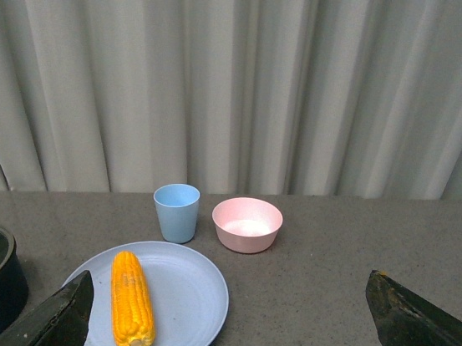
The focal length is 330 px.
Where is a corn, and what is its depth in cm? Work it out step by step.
Location: (132, 317)
Endpoints: (111, 304), (149, 299)
Span in the image = √((149 − 111)² + (304 − 299)²) = 38 px
Actual span ≈ 4.6 cm
Distance from the camera = focal length × actual span / span in the image = 330 × 4.6 / 38 = 39.9 cm
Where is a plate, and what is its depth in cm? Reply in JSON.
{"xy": [188, 288], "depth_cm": 47.5}
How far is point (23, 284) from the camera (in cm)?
46.5
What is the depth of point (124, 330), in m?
0.367
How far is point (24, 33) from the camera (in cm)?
59.0
